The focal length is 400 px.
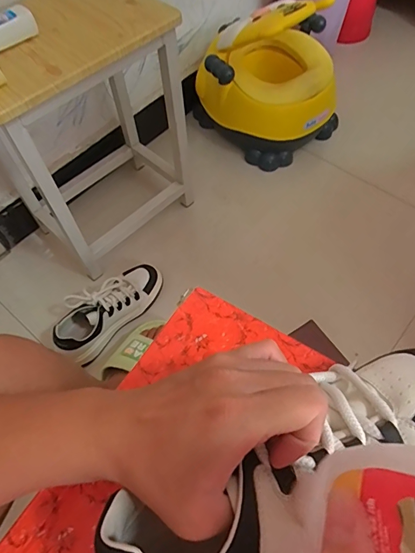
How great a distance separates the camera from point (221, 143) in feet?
3.626

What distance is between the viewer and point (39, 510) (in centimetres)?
28.7

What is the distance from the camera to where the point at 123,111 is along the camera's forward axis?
883mm

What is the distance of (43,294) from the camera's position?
39.04 inches

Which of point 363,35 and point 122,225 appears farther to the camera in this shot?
point 363,35

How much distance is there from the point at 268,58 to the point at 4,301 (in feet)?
2.886

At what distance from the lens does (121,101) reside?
0.859 m

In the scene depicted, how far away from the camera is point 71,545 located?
0.278 metres

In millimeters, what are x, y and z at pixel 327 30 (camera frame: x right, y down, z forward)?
(343, -699, 1139)

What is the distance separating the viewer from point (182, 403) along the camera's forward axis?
7.94 inches

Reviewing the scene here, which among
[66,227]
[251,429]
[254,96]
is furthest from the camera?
[254,96]

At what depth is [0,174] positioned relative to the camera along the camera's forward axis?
2.704 feet

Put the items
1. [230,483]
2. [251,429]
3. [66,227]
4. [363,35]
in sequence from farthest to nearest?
[363,35] → [66,227] → [230,483] → [251,429]

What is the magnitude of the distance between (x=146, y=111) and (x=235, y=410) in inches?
38.06

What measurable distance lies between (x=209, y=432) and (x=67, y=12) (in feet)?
2.370

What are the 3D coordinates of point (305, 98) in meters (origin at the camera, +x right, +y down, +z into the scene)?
(0.229, -0.414, 0.932)

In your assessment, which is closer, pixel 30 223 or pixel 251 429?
pixel 251 429

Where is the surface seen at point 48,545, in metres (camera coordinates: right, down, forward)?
(-0.110, 0.186, 0.278)

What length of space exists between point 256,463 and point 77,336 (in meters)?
0.647

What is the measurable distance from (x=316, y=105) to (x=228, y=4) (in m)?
0.378

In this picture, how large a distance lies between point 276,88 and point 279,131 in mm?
98

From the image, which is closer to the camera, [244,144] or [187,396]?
[187,396]

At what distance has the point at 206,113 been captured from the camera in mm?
1073
